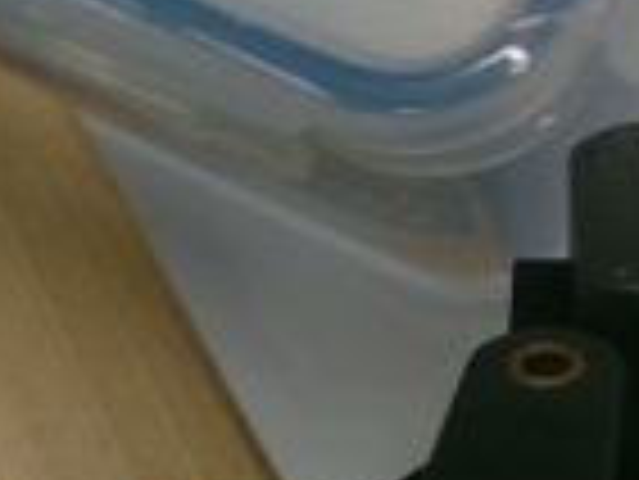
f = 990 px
The point at column 97, row 468 is at a depth of 17.4 cm.
The point at column 111, row 396 lies at roughly 17.8 cm from the camera.
In the comparison between the point at column 106, row 156 and the point at column 419, row 446, the closer to the camera is the point at column 419, row 446.
The camera depth at the point at column 265, row 43 is 10.3 cm.
Measured from the camera, the point at column 256, row 237 is 17.8 cm away.
Between the point at column 97, row 468 and the point at column 111, row 396, the distance is 1.2 cm.
